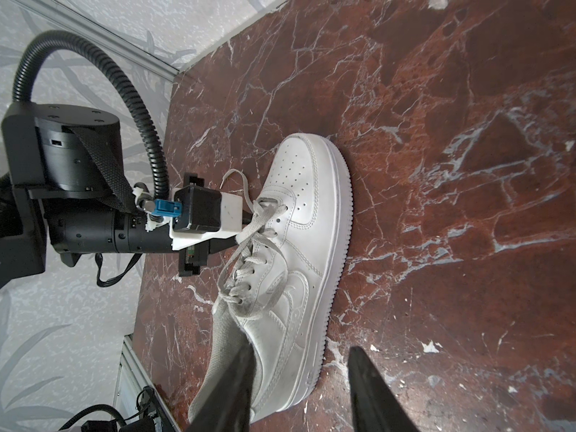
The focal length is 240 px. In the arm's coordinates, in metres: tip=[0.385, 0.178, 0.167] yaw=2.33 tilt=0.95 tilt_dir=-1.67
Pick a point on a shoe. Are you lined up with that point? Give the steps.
Shoe: at (274, 302)
Spot straight below the gripper: (418, 307)
Offset right in the image: about -0.089 m
Offset up in the image: about 0.005 m
Image right, in the arm's axes = (cos(yaw), sin(yaw)) = (cos(2.33), sin(2.33)) = (-0.688, 0.725)
Image up, in the arm's axes = (-sin(yaw), cos(yaw)) = (-0.725, -0.688)
Move = offset right * image right + offset up * image up = -0.089 * (-0.688, 0.725) + 0.005 * (-0.725, -0.688) = (0.058, -0.068) m
Target = tip + move = (0.385, 0.178) + (0.058, -0.068) = (0.443, 0.110) m
Length of the move = sqrt(0.058^2 + (-0.068)^2) = 0.089 m
Lined up (within 0.02 m)? 0.089 >= 0.02, so no
